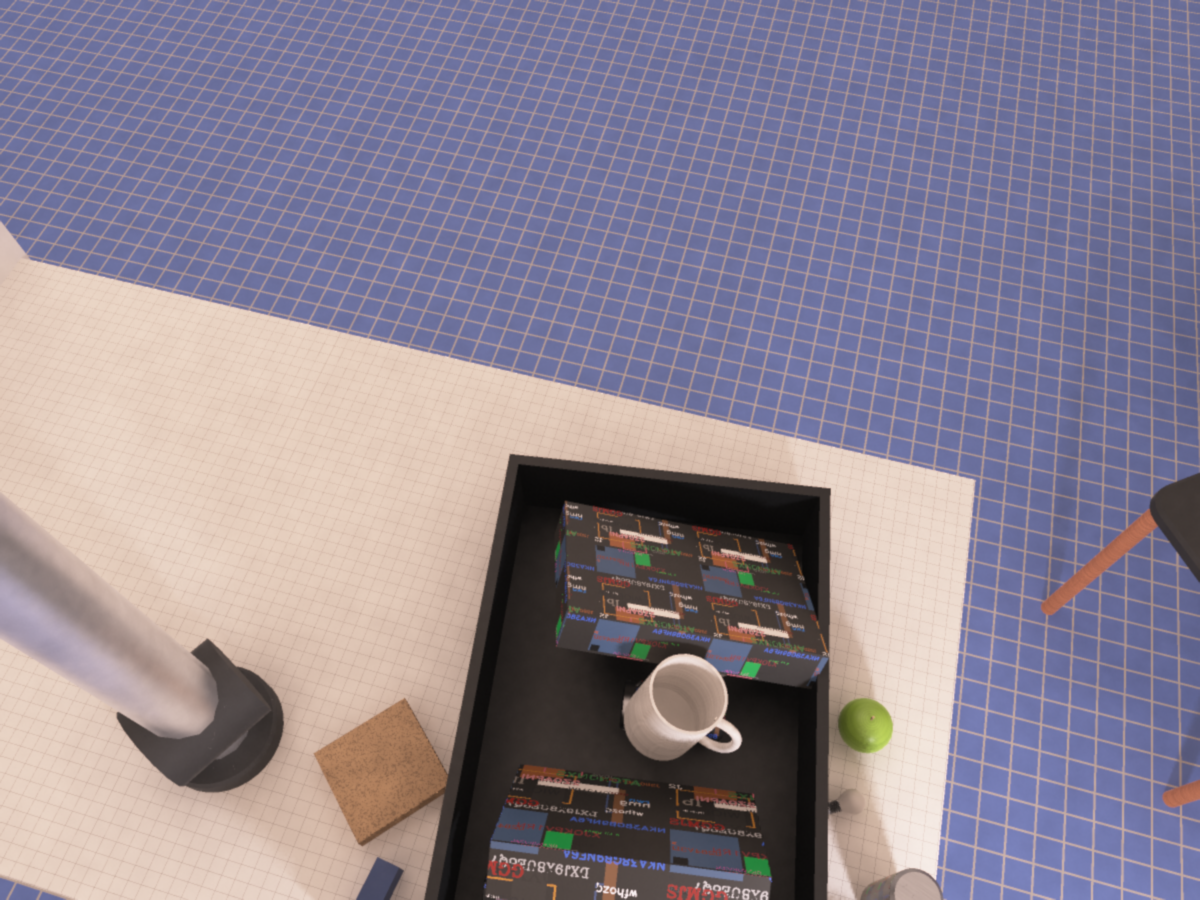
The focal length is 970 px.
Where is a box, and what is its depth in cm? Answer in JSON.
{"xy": [624, 841], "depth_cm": 95.6}
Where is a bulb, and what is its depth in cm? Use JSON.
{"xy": [848, 803], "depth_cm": 110.5}
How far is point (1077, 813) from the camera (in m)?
1.706
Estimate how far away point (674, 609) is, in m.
1.061
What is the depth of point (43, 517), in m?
1.309
